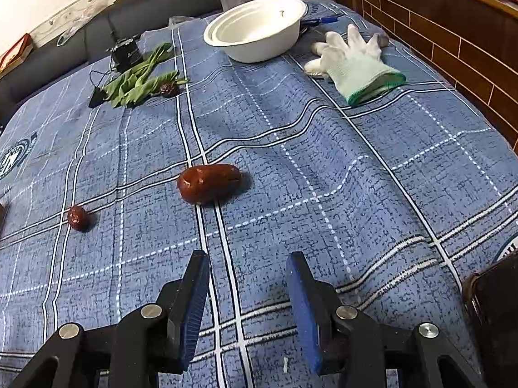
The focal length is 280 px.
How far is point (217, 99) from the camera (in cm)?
31.0
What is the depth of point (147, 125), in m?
0.308
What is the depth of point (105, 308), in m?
0.173
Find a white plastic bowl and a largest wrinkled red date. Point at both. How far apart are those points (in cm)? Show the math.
White plastic bowl: pixel (250, 41), depth ≈ 30.5 cm
Largest wrinkled red date: pixel (210, 183), depth ≈ 20.2 cm
Gap across the image ≈ 17.5 cm
Depth gap = 30.5 - 20.2 = 10.3 cm
Total distance = √(gap across the image² + depth gap²) = √(17.5² + 10.3²) = 20.3 cm
